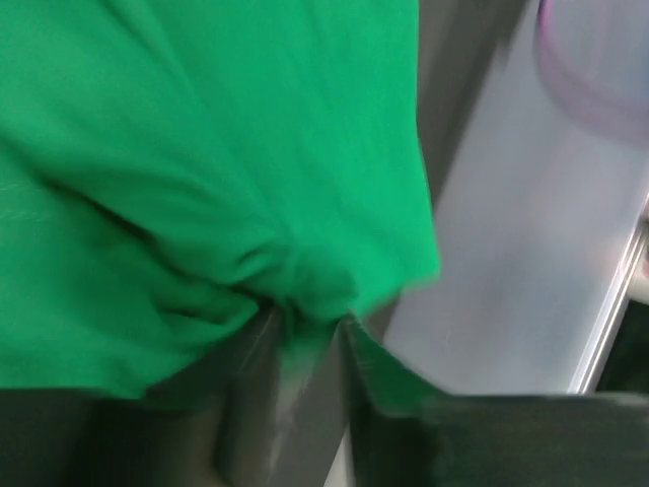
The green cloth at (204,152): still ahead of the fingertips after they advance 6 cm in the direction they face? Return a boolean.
false
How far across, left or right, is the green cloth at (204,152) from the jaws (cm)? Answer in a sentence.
The TCP must translate sideways to align with the green cloth at (204,152), by 3.6 cm to the left.
